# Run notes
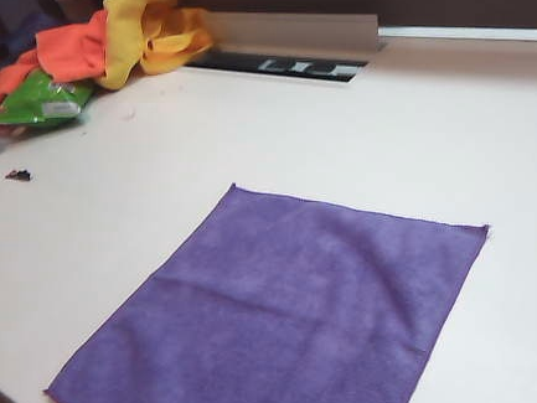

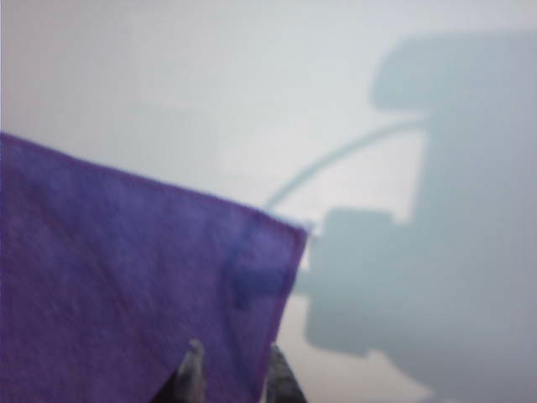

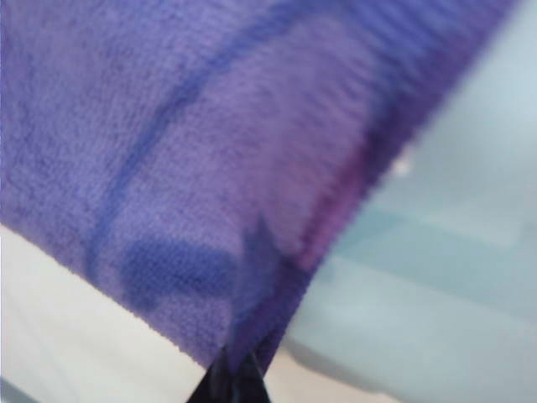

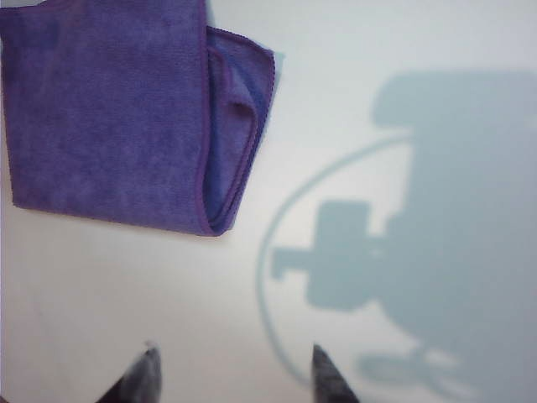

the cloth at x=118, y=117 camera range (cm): 25.4
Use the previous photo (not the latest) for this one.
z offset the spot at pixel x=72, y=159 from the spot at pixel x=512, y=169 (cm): 3.8
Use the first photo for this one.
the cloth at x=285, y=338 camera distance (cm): 46.3
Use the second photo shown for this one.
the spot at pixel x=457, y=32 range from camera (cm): 15.4
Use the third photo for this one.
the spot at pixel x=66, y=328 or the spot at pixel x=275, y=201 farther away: spot at pixel x=66, y=328
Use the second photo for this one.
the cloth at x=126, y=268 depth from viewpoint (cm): 19.3
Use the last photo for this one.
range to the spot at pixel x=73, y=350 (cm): 28.9
